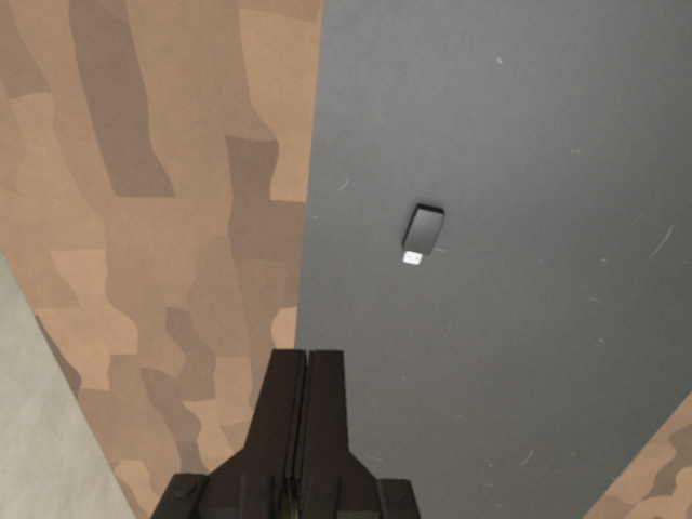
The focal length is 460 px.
Query: What's the range from the camera to the plug at column 422, row 231, in millimetres? Just the number.
Result: 207
Query: What's the camera's distance to pixel column 633, row 479, in millimetres? Just the number.
Result: 331
Query: Find the depth of pixel column 456, row 317. Give it in millimetres. Just the number.
Result: 245
Query: How far back from pixel column 461, row 54 is pixel column 389, row 307 along the optical axis, in millimetres? Just the number.
Result: 72
Query: distance from camera to pixel column 239, row 331, in millimetres? Just the number.
Result: 255
Query: From this vantage point, how far off is pixel column 60, row 250, in millimetres? Just the number.
Result: 226
